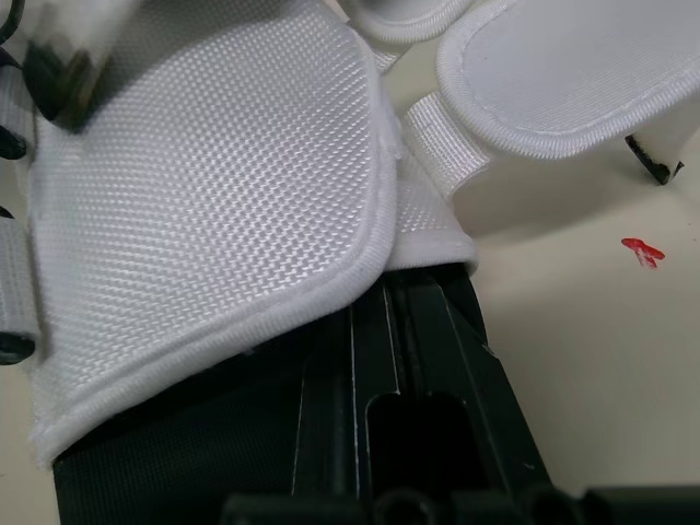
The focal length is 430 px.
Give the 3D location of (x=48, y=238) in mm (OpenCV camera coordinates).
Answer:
(-57, -5, 80)

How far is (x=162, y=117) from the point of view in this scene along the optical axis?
0.077 meters

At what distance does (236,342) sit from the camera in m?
0.063

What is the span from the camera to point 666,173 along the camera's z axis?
142mm

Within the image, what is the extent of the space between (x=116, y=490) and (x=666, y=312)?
13.2cm

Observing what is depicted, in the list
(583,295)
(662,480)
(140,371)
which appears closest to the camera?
(140,371)

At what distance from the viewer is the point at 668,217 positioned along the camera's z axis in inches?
5.33

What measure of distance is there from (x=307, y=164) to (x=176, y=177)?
2.3cm

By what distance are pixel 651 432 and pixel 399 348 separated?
0.221 ft

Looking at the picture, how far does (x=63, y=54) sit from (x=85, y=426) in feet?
0.208

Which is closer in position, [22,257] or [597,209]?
[22,257]

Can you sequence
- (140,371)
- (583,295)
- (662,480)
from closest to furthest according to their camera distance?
1. (140,371)
2. (662,480)
3. (583,295)

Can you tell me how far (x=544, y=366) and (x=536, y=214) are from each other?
0.054 m

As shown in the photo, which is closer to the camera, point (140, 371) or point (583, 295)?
point (140, 371)

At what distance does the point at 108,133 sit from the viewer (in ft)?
0.258

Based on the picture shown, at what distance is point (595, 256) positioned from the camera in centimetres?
12.5

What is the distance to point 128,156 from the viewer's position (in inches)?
3.02

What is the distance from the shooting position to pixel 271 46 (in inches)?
3.18

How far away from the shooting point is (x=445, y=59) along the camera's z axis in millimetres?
92

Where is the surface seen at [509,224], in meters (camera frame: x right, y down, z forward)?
(0.049, -0.012, 0.133)

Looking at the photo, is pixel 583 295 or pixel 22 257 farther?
pixel 583 295

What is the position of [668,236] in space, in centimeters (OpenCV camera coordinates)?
(9.7, -0.8, 13.0)

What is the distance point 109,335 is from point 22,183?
4.4 centimetres
